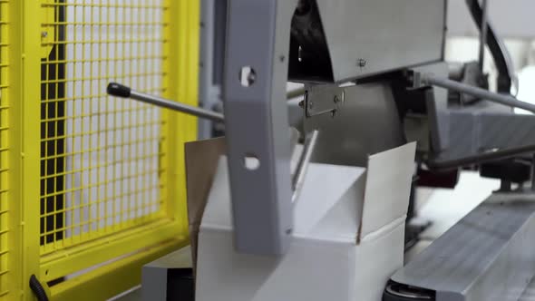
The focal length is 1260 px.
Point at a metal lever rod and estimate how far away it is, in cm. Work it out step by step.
Location: (162, 102)
Edges: (108, 87), (224, 119)
Size in pixels = √((224 - 108)² + (119 - 87)²) = 120 px
Real size ≈ 19.3 cm
Depth = focal length × real size / size in pixels = 1260 × 19.3 / 120 = 202.7 cm
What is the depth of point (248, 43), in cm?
157.7
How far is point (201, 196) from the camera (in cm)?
172.6
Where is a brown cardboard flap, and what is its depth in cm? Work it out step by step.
Location: (200, 181)
Edges: (194, 269), (206, 140)
Size in pixels = √((206 - 194)² + (269 - 140)²) = 130 px
Real size ≈ 17.7 cm
Depth = focal length × real size / size in pixels = 1260 × 17.7 / 130 = 171.6 cm
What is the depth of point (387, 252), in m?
1.751
